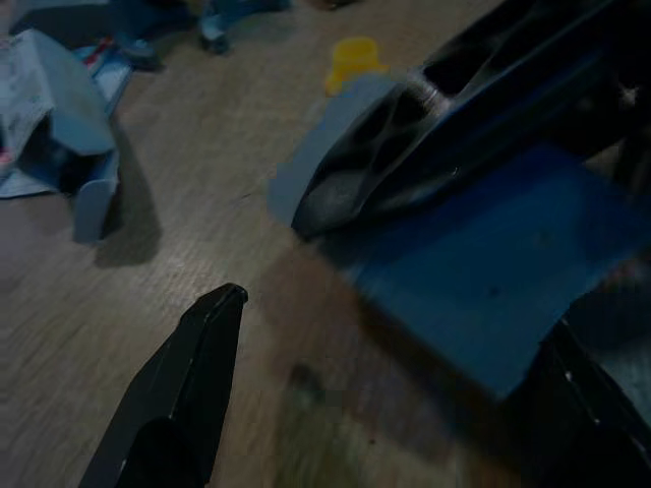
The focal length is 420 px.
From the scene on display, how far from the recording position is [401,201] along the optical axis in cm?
8.8

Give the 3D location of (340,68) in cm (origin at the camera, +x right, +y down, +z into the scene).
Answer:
(0.5, -7.9, 18.9)

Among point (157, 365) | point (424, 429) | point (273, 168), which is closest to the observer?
point (157, 365)

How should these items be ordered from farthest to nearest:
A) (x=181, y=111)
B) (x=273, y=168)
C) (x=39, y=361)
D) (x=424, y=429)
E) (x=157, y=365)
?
(x=181, y=111) > (x=273, y=168) > (x=39, y=361) > (x=424, y=429) > (x=157, y=365)

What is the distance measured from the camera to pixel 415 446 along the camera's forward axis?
10.2 cm

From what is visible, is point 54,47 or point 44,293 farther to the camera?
point 54,47

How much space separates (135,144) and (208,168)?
50 millimetres

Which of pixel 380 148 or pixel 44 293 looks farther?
pixel 44 293

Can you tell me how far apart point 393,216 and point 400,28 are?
167 mm

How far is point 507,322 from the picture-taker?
0.273 feet

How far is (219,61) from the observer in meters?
0.237

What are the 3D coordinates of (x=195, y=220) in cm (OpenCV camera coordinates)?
(-5.1, -0.9, 15.9)

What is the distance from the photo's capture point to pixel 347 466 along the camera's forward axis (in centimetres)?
10.2

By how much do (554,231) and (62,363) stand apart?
0.145 meters

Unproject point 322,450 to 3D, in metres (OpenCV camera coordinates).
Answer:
(-0.001, 0.052, 0.105)

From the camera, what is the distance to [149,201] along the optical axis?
0.172 meters

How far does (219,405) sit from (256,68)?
18.7 centimetres

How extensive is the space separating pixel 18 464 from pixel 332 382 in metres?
0.088

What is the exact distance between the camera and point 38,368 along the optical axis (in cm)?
13.2

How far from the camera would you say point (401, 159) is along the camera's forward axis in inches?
3.34

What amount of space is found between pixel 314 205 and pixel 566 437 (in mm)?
70

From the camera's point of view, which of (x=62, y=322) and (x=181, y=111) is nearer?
(x=62, y=322)

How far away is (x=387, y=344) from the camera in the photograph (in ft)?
0.388
